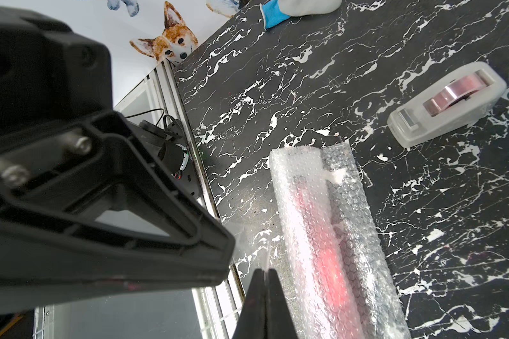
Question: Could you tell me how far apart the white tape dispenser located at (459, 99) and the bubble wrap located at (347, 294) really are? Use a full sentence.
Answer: The estimated distance from the bubble wrap located at (347, 294) to the white tape dispenser located at (459, 99) is 26.5 cm.

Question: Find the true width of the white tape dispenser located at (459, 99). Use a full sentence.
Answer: From the image, the width of the white tape dispenser located at (459, 99) is estimated at 6.4 cm.

